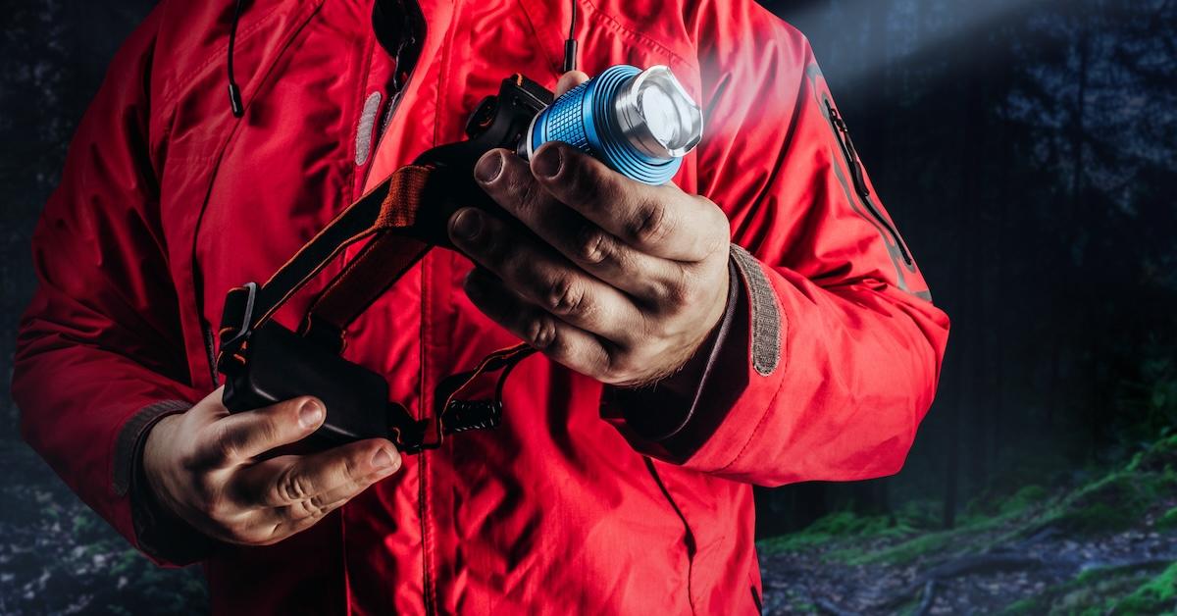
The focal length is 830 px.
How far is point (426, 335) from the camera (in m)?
0.59
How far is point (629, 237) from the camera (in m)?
0.36
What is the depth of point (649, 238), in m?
0.36
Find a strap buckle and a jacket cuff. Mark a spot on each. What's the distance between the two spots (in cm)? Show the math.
Strap buckle: pixel (241, 329), depth ≈ 46.7 cm
Jacket cuff: pixel (714, 377), depth ≈ 48.2 cm
Difference across the image ≈ 26.9 cm
Depth difference = 48.2 − 46.7 = 1.5 cm
Straight-line distance = √(difference across the image² + depth difference²) = √(26.9² + 1.5²) = 26.9 cm
